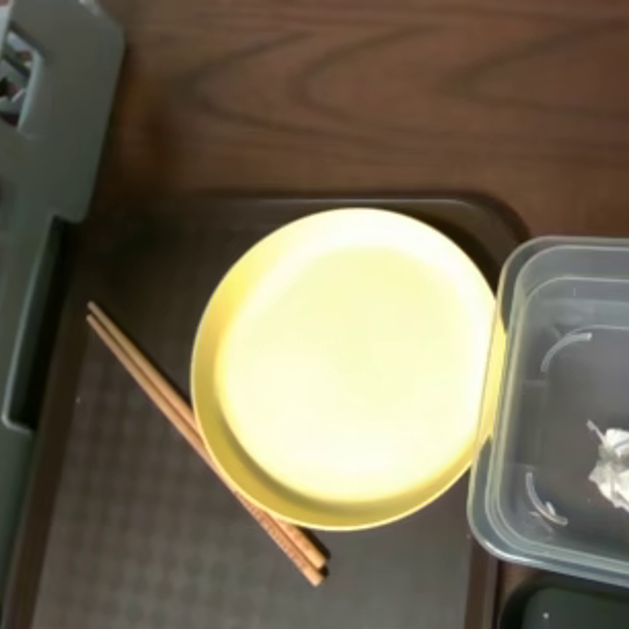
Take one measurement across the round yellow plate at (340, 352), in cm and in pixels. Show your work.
True size: about 18.8 cm
Edge pixels: (315, 527), (362, 210)
Size in the image = sqrt((362 - 315)^2 + (527 - 210)^2) = 320 px
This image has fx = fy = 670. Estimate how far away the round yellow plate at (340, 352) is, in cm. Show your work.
Depth = focal length * true size / size in the image = 670 * 18.8 / 320 = 39.4 cm
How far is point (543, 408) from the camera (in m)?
0.355
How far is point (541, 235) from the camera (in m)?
0.378
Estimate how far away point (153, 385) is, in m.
0.434
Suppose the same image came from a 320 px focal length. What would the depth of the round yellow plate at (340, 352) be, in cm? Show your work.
Depth = focal length * true size / size in the image = 320 * 18.8 / 320 = 18.8 cm
